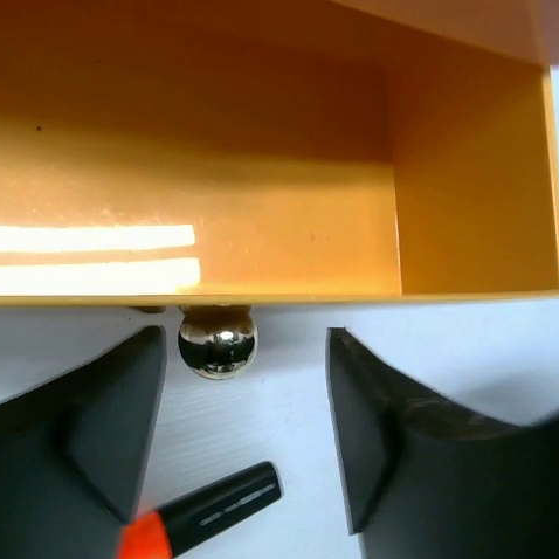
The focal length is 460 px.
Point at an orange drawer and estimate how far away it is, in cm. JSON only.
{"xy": [247, 153], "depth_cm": 17.9}
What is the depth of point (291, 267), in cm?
18.8
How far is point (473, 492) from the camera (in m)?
0.052
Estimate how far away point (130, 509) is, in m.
0.114
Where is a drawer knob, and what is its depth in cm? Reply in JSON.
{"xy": [219, 339], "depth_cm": 12.5}
